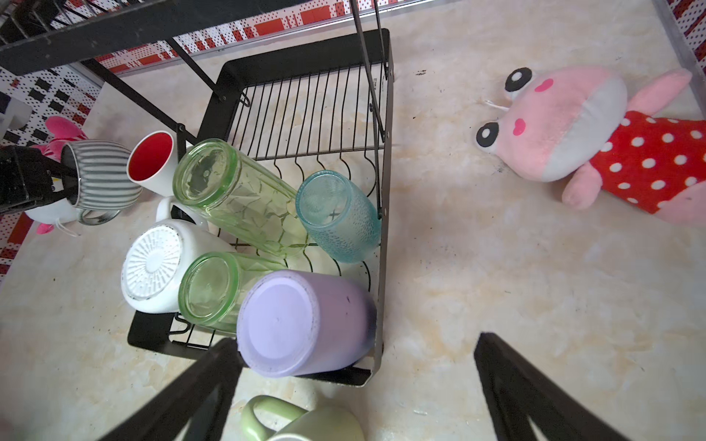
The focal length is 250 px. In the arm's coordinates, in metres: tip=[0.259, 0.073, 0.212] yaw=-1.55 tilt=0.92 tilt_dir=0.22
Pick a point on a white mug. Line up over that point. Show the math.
White mug: at (160, 256)
Where the gripper would land: (402, 345)
Offset right in the picture: about -0.237 m
Offset up in the picture: about 0.078 m
Picture right, in the arm's axes = (cos(yaw), sin(yaw)) = (cos(-1.55), sin(-1.55)) = (0.021, -1.000)
Picture up, in the arm's axes = (-sin(yaw), cos(yaw)) = (1.000, 0.021)
Move = offset right * picture right + offset up * picture up = -0.237 * (0.021, -1.000) + 0.078 * (1.000, 0.021) = (0.073, 0.239) m
Goal = tip + move = (0.259, 0.073) + (0.073, 0.239) = (0.332, 0.312) m
Distance to move = sqrt(0.073^2 + 0.239^2) = 0.250 m
Already lined up (within 0.02 m)? 0.250 >= 0.02, so no
